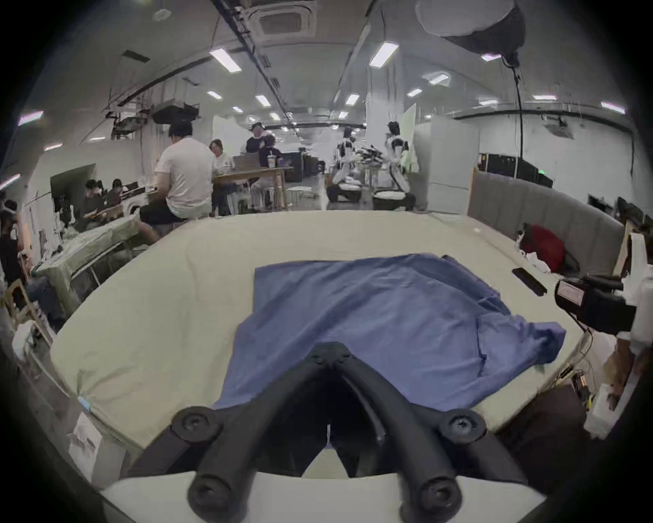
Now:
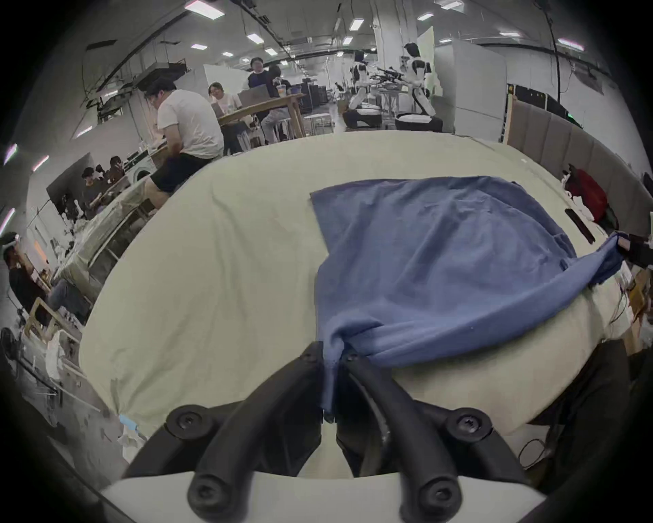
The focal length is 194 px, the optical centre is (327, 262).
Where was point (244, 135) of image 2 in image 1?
[233, 196]
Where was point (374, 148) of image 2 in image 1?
[327, 229]
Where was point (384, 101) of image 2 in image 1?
[367, 176]
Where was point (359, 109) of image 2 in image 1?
[341, 184]
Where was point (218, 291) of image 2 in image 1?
[169, 329]
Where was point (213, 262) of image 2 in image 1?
[172, 308]
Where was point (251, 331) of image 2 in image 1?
[183, 360]
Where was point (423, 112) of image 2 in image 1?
[399, 189]
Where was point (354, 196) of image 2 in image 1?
[286, 274]
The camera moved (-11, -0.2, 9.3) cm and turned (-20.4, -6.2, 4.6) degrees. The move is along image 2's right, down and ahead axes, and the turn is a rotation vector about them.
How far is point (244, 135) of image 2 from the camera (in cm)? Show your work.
In image 1: (233, 196)
Lens distortion: too large to triangulate
Estimated depth ≈ 215.6 cm
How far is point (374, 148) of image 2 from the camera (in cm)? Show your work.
In image 1: (327, 229)
Lens distortion: too large to triangulate
Estimated depth ≈ 62.4 cm
